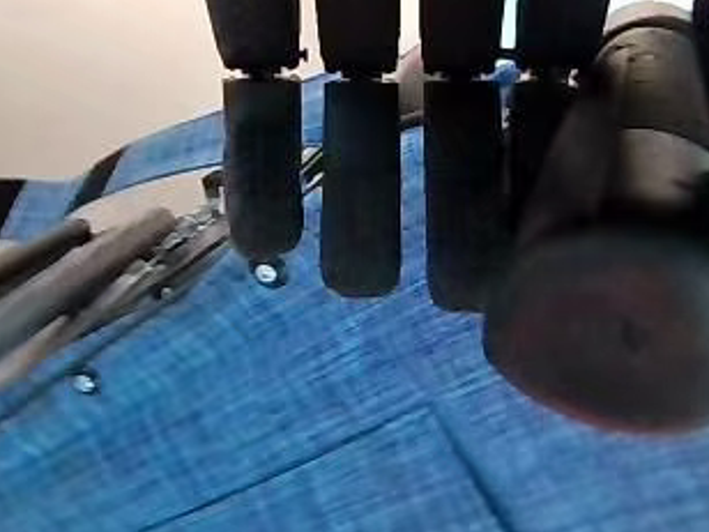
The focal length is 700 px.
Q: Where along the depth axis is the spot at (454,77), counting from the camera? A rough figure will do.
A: 109 millimeters
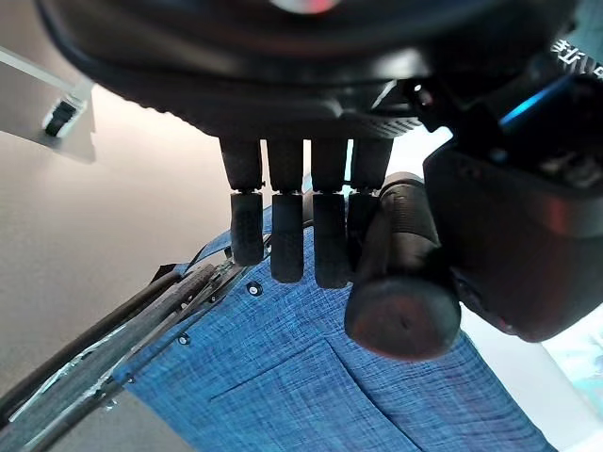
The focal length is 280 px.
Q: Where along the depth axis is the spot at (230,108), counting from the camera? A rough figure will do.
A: 61 millimeters
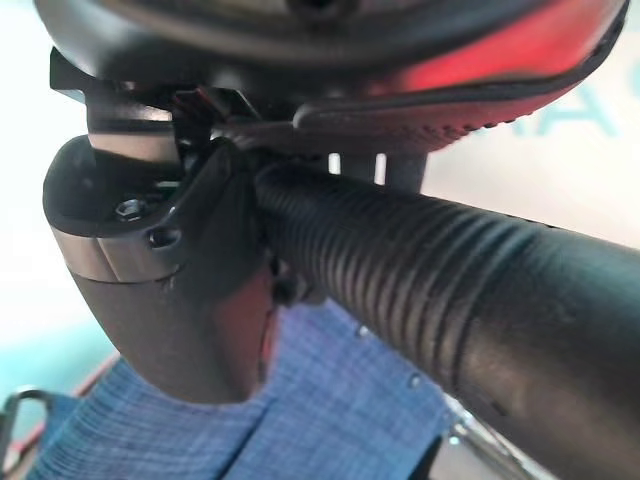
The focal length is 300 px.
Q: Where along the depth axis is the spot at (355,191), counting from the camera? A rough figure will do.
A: 72 millimeters
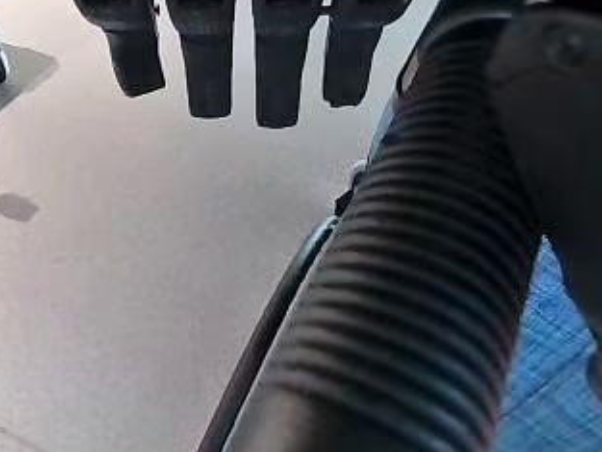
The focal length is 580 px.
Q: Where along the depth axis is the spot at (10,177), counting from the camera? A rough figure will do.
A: 937 millimeters
